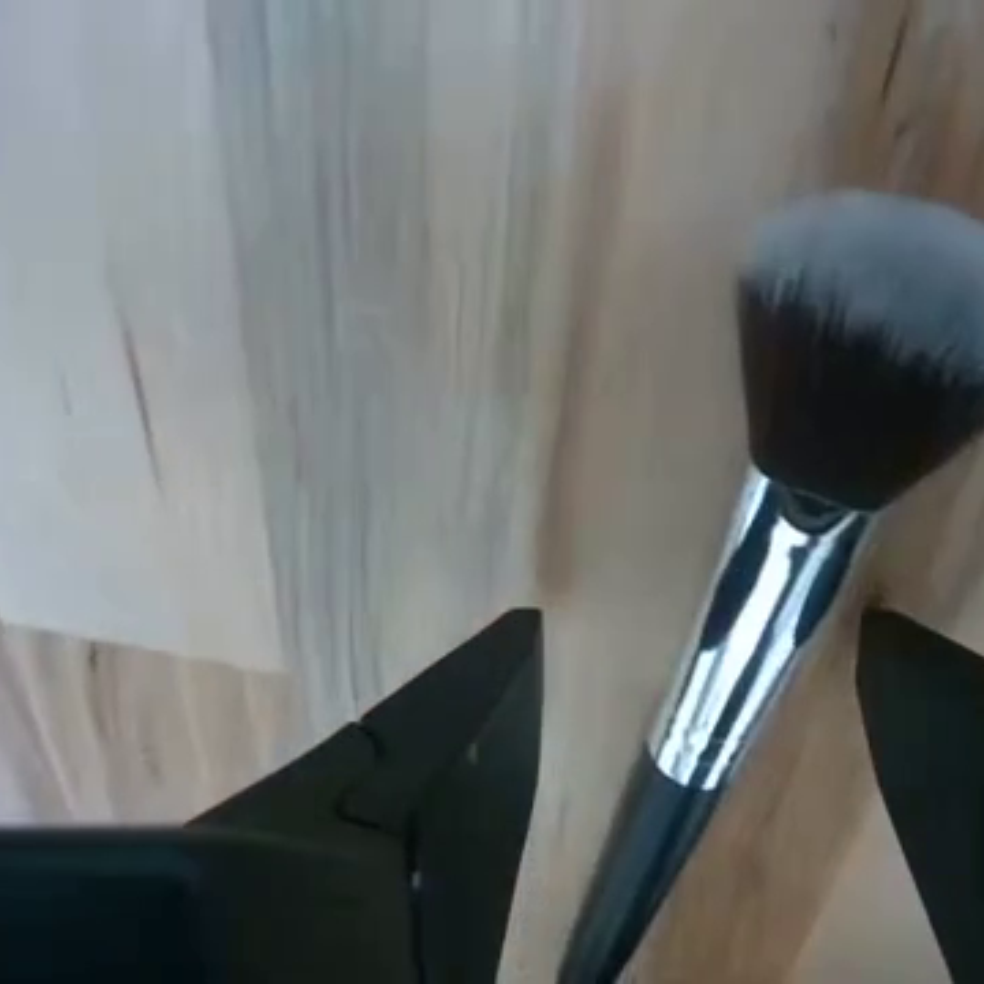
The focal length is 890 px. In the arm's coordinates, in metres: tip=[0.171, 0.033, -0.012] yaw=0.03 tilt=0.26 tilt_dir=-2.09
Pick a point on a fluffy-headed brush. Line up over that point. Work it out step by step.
Fluffy-headed brush: at (824, 493)
Where the gripper would land: (708, 652)
Offset right in the picture ≈ 0.011 m
Offset up in the picture ≈ 0.026 m
Picture right, in the arm's axes = (cos(yaw), sin(yaw)) = (cos(0.03), sin(0.03)) = (1.000, 0.030)
Picture up, in the arm's axes = (-sin(yaw), cos(yaw)) = (-0.030, 1.000)
Move = offset right × picture right + offset up × picture up = 0.011 × (1.000, 0.030) + 0.026 × (-0.030, 1.000) = (0.010, 0.026) m
New position = tip + move = (0.171, 0.033) + (0.010, 0.026) = (0.181, 0.059) m
Length of the move = √(0.010² + 0.026²) = 0.028 m
Lined up already (within 0.02 m)? 0.028 ≥ 0.02, so no
